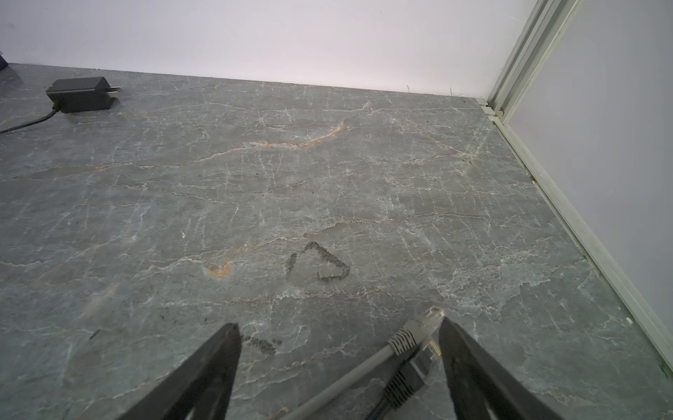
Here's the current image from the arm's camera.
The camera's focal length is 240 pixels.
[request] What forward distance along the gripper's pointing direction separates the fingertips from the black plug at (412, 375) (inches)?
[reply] Around 0.7 in to go.
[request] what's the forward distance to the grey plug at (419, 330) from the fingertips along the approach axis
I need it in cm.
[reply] 3.8 cm from the fingertips.
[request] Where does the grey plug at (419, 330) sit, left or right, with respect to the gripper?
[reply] From what I can see, right.
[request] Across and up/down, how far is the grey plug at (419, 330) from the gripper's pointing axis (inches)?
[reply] The alignment correction needed for the grey plug at (419, 330) in the gripper's own frame is 2.1 in right and 2.0 in down.
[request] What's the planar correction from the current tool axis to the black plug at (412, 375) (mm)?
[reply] Move the gripper 43 mm right and 58 mm down.
